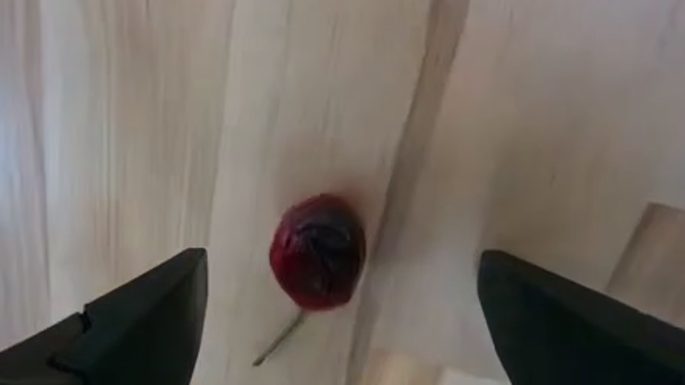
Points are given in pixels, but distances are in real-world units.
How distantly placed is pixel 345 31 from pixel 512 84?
3.3 centimetres

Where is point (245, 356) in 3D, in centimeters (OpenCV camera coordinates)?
(-2.5, 4.3, 13.1)

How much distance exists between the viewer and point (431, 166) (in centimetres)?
10.5

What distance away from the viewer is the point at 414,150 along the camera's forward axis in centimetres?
10.4

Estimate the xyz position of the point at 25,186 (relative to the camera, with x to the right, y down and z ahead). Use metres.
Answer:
(-0.082, -0.002, 0.123)

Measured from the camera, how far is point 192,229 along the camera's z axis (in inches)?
4.70

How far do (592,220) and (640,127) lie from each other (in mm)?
20

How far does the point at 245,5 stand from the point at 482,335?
8.8 centimetres

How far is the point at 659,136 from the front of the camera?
9.6cm

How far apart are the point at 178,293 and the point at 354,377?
0.060 m

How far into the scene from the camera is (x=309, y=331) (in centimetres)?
12.5

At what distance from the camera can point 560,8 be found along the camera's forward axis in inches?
3.60

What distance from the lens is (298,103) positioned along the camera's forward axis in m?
0.104

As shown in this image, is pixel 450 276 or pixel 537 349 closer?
pixel 537 349

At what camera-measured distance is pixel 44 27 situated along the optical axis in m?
0.107

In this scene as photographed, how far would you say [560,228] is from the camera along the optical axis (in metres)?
0.105

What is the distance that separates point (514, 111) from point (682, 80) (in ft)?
0.090

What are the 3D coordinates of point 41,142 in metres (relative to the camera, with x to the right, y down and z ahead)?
(-0.074, -0.012, 0.118)

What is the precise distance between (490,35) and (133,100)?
76 millimetres
